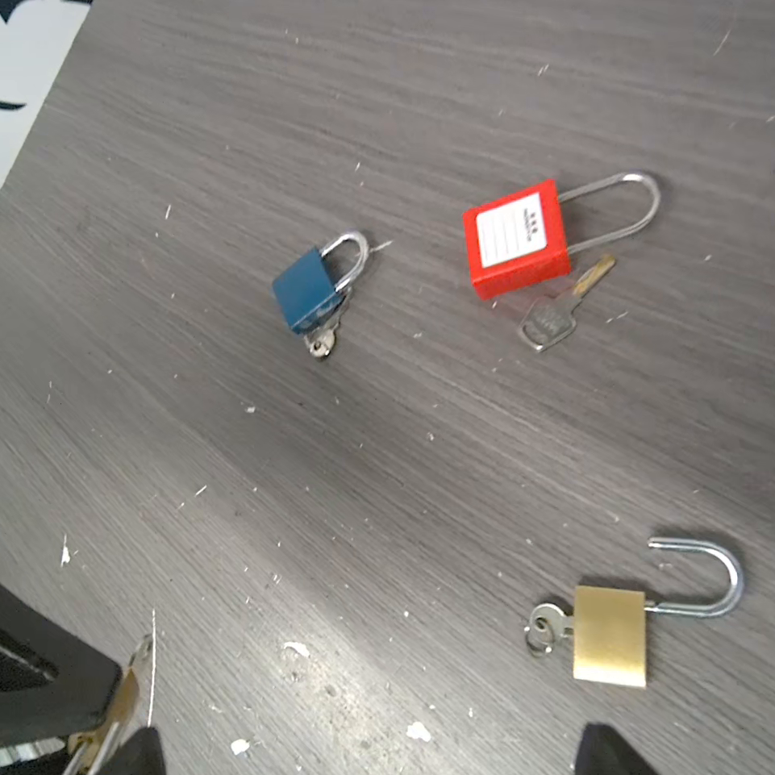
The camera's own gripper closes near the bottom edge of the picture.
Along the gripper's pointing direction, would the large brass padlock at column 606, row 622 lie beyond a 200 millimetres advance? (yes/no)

No

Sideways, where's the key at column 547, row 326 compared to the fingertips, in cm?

Right 8.6 centimetres

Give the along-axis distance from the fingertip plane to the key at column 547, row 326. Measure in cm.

About 19.6 centimetres

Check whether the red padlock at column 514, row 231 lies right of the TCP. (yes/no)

Yes

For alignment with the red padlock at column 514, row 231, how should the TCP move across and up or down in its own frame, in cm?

Right 7.0 centimetres; up 5.6 centimetres

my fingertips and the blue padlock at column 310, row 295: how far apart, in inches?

About 10.2 inches

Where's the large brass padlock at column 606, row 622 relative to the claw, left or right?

Right

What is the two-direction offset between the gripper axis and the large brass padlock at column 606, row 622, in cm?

Right 9.6 centimetres; down 7.3 centimetres

